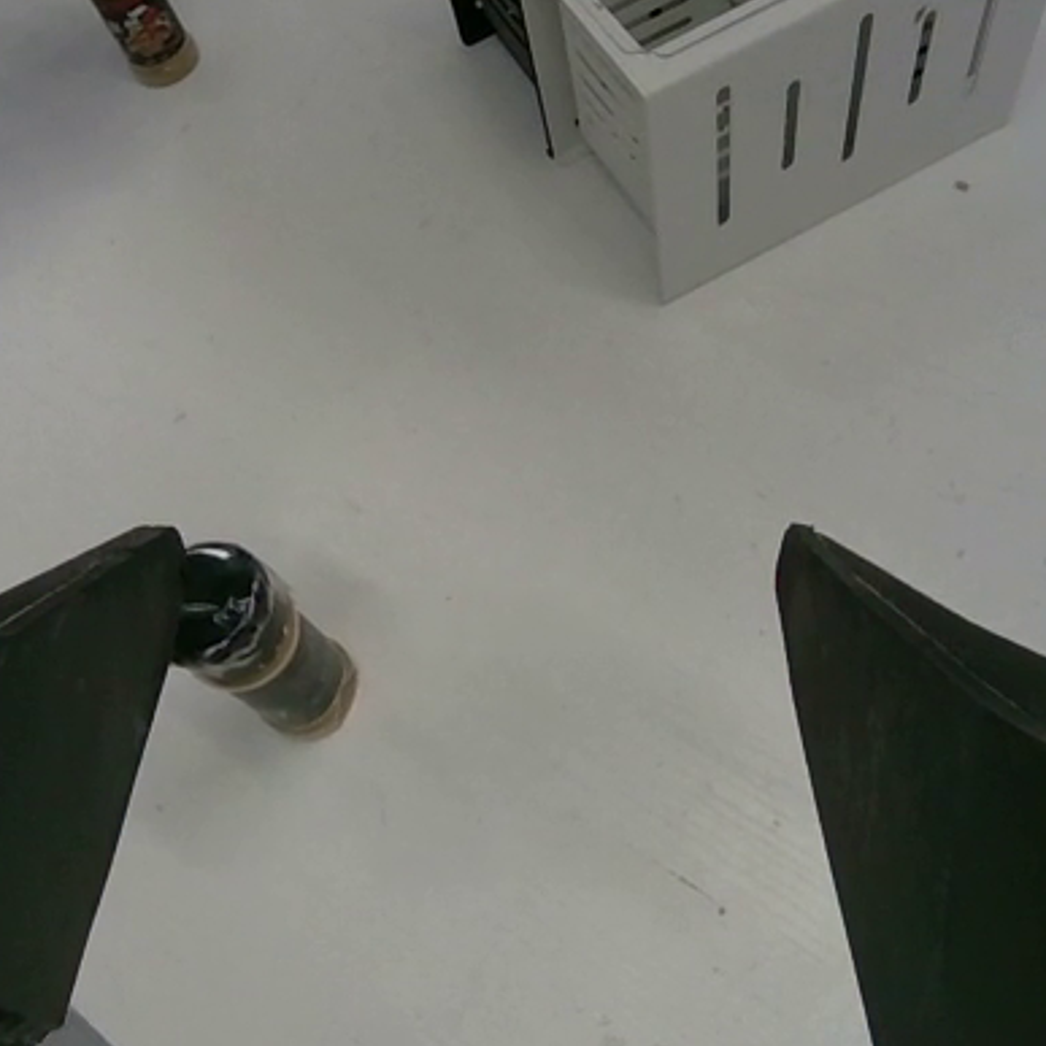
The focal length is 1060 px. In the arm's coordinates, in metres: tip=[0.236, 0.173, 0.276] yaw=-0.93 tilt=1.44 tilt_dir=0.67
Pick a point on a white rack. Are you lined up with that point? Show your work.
White rack: at (758, 66)
Where the gripper would land, going straight down: (635, 867)
Error right in the image ~ 0.068 m
Error up in the image ~ 0.253 m
Image right, in the arm's axes = (cos(yaw), sin(yaw)) = (cos(-0.93), sin(-0.93)) = (0.598, -0.802)
Image up, in the arm's axes = (-sin(yaw), cos(yaw)) = (0.802, 0.598)
Move = error right * image right + error up * image up = 0.068 * (0.598, -0.802) + 0.253 * (0.802, 0.598) = (0.244, 0.097) m
New position = tip + move = (0.236, 0.173) + (0.244, 0.097) = (0.480, 0.270) m
Distance to move = sqrt(0.244**2 + 0.097**2) = 0.263 m
Lined up (within 0.02 m)? 0.263 >= 0.02, so no
